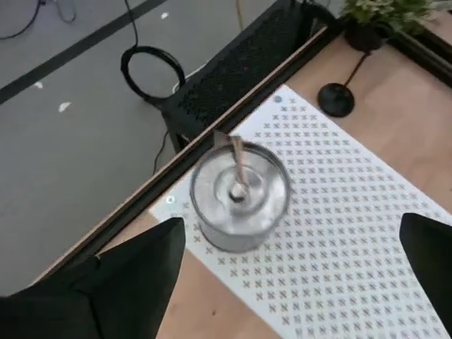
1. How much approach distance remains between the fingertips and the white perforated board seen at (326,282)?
About 142 millimeters.
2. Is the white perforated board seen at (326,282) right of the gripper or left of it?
Right.
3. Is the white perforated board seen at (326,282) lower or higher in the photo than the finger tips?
Lower.
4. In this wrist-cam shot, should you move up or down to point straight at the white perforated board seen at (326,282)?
Down.
